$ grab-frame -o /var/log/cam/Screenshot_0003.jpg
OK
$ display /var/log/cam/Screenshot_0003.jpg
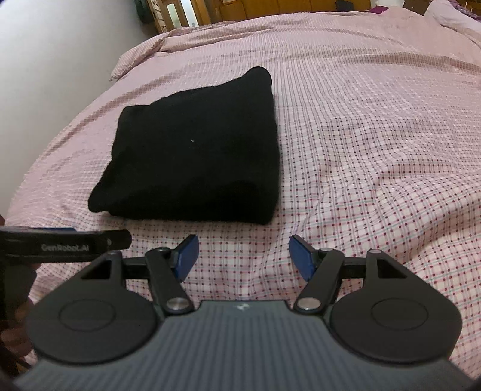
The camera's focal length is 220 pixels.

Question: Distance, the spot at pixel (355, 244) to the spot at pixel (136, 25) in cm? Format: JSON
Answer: {"answer_cm": 359.8}

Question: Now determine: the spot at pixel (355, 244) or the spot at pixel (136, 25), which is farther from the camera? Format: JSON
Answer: {"answer": "spot at pixel (136, 25)"}

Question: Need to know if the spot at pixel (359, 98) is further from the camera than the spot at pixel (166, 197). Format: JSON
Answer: {"answer": true}

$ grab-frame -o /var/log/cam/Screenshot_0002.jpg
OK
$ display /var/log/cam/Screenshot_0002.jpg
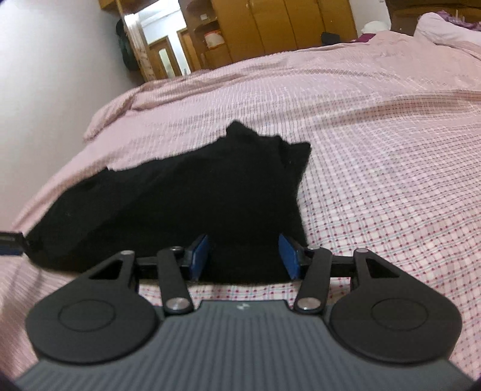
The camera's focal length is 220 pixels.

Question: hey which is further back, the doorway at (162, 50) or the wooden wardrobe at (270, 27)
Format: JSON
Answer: {"answer": "doorway"}

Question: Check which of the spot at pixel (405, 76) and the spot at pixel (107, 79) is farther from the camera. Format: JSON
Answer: {"answer": "spot at pixel (107, 79)"}

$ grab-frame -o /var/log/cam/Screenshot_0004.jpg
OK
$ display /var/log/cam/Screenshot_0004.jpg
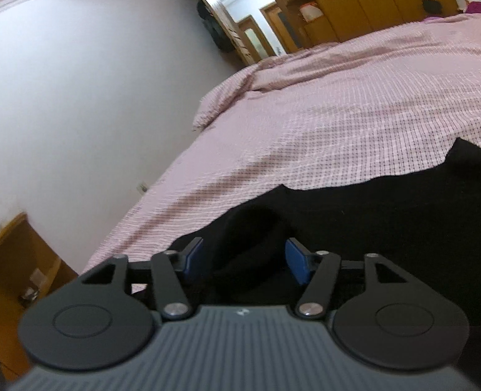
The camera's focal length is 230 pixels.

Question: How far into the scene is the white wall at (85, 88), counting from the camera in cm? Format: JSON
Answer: {"answer_cm": 142.9}

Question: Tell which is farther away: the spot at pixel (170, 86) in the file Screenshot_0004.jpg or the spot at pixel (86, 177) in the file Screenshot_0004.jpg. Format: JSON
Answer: {"answer": "spot at pixel (170, 86) in the file Screenshot_0004.jpg"}

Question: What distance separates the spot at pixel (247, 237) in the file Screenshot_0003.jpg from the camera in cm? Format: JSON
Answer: {"answer_cm": 18.0}

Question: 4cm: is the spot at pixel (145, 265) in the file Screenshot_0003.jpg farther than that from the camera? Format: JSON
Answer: {"answer": true}

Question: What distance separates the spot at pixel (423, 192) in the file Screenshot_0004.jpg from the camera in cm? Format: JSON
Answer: {"answer_cm": 18.2}

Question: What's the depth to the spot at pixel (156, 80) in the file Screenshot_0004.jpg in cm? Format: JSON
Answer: {"answer_cm": 199.1}

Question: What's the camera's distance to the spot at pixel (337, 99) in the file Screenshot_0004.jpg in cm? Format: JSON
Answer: {"answer_cm": 47.0}

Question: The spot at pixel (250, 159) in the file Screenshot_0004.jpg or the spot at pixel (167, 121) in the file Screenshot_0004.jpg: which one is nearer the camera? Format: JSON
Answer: {"answer": "spot at pixel (250, 159) in the file Screenshot_0004.jpg"}

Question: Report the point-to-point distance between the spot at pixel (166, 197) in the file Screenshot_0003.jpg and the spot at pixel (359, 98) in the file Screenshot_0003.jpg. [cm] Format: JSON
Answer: {"answer_cm": 29.4}

